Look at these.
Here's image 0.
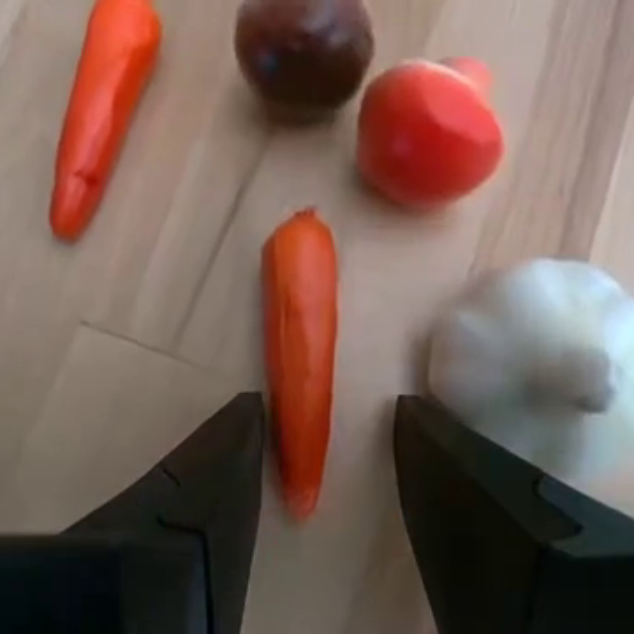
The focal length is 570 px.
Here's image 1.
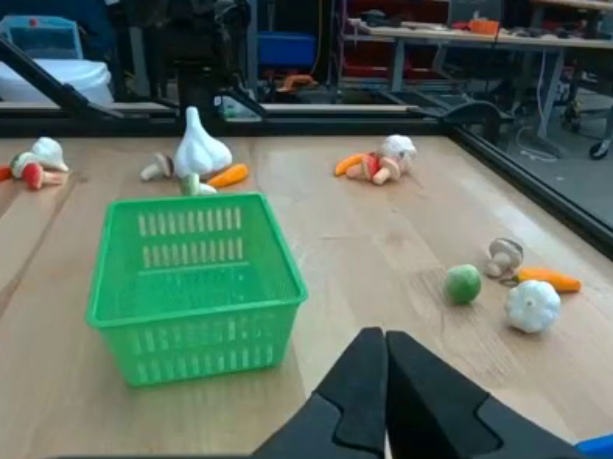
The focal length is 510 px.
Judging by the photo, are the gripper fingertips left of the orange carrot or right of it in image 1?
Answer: left
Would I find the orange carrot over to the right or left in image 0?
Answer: left
